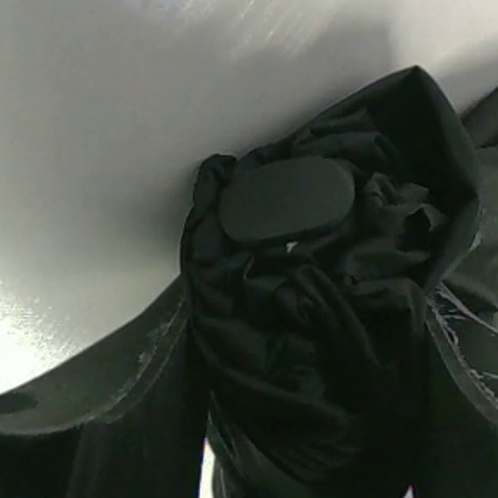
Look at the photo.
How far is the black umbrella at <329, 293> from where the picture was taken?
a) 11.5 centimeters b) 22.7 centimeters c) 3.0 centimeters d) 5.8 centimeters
a
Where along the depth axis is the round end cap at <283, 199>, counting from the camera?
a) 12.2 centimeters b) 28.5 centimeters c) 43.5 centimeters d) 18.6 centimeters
a
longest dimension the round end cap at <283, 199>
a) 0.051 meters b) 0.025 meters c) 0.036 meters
b
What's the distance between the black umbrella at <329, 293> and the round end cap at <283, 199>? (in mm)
19 millimeters
